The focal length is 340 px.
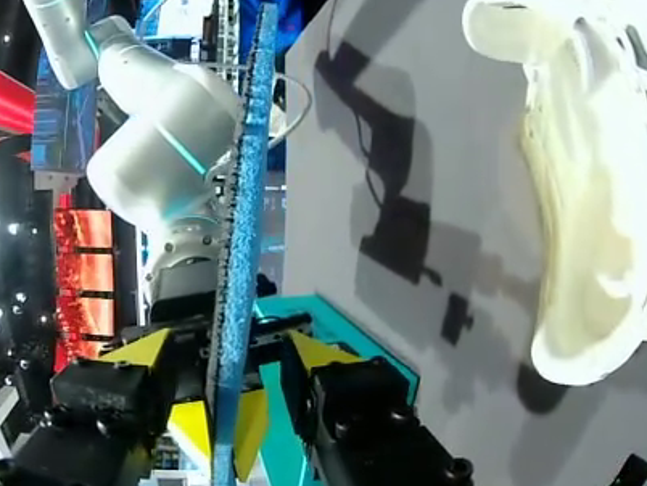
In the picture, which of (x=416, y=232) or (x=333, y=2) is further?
(x=333, y=2)

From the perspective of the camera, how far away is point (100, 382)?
0.07 meters

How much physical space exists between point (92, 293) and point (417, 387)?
6.57m

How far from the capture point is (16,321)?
13.119 ft

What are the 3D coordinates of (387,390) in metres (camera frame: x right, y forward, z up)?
(0.019, 0.086, -0.040)

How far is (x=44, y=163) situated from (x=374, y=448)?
253.9 cm

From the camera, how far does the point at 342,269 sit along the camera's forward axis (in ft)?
2.02

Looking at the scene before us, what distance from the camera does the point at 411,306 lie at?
42.0 cm

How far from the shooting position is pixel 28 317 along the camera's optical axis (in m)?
4.30

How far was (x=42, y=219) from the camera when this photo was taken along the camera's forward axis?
461.9cm

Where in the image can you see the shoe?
[602, 147]

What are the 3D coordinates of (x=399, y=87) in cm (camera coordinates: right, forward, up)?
(11.0, 41.3, 19.9)

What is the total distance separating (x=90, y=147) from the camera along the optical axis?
1.82m

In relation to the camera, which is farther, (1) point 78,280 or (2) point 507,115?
(1) point 78,280

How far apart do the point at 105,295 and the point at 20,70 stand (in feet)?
14.41

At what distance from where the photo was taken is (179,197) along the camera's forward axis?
0.30 meters

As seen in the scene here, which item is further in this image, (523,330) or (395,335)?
(395,335)

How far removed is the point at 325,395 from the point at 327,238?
594 millimetres

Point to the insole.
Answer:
[243, 229]
